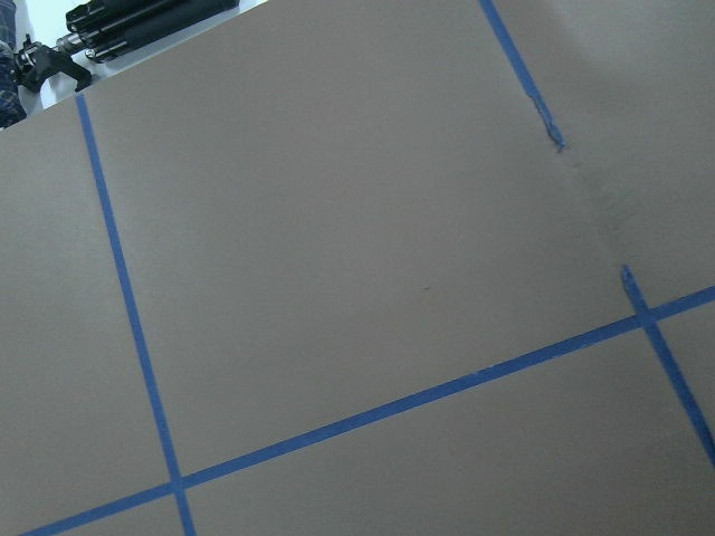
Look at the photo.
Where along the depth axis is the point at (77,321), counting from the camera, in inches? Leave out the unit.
19.3

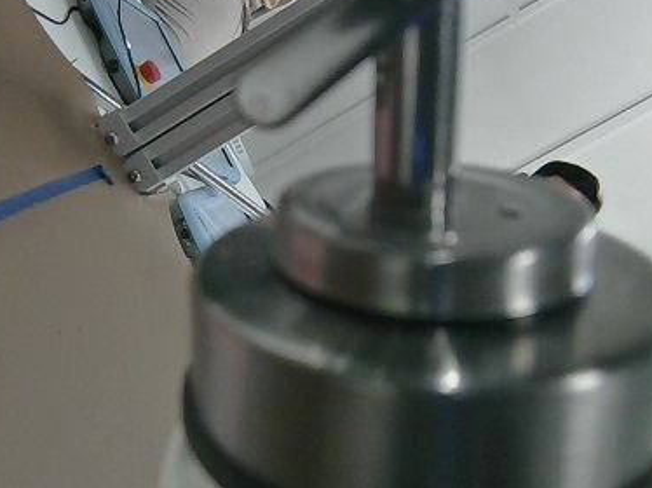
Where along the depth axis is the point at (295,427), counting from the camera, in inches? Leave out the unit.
7.1

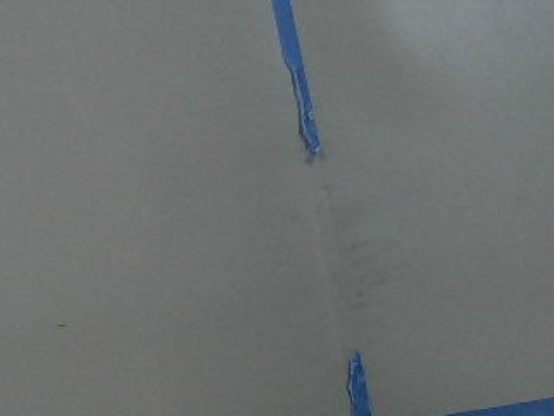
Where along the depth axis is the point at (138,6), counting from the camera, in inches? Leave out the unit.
17.9

